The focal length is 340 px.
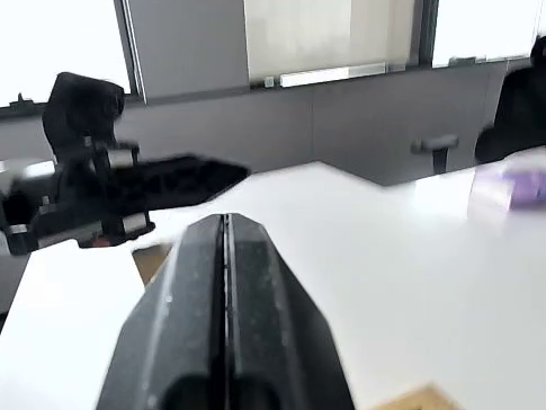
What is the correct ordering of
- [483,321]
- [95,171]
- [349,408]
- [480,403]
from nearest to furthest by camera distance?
[349,408] < [95,171] < [480,403] < [483,321]

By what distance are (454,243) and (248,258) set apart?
622 millimetres

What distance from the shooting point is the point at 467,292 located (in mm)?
498

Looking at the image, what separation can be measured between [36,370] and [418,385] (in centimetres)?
43.2

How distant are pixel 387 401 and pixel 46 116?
0.39m

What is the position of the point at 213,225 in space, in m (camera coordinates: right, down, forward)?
(-0.015, 0.005, 0.083)

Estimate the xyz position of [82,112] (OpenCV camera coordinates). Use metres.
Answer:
(-0.135, -0.066, 0.230)

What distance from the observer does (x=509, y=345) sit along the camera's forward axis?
0.41 metres

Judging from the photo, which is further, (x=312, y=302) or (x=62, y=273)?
(x=62, y=273)

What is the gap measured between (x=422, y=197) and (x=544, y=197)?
0.20m

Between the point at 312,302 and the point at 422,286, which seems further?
the point at 422,286

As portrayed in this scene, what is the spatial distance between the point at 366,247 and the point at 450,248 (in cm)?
13.0

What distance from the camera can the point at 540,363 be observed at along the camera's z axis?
390 mm

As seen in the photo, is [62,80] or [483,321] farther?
[483,321]

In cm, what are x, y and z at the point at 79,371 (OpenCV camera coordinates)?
(-22.9, 19.8, 38.5)

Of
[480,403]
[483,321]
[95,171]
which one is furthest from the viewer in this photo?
[483,321]

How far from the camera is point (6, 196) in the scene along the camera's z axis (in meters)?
0.22

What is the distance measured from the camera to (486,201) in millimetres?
755

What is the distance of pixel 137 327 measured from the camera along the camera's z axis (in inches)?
2.40

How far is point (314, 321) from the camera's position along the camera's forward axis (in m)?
0.07

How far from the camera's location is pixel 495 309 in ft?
1.53

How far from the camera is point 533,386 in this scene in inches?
14.34

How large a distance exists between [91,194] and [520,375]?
0.44m
